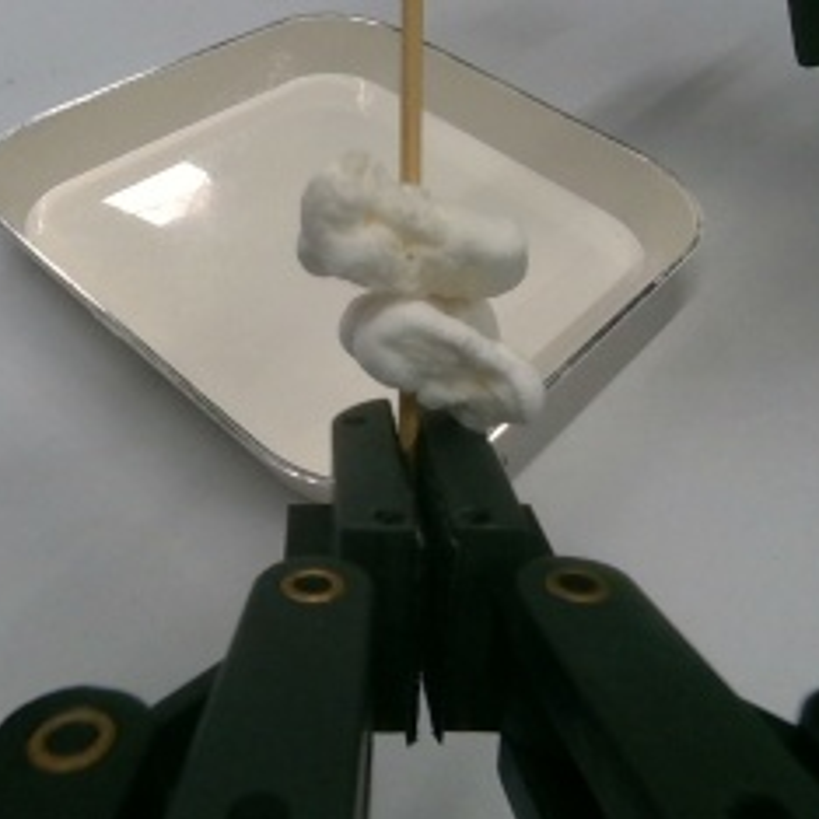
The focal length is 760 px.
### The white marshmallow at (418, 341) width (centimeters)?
1.4

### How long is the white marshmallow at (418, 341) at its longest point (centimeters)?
2.5

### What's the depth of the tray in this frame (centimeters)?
21.6

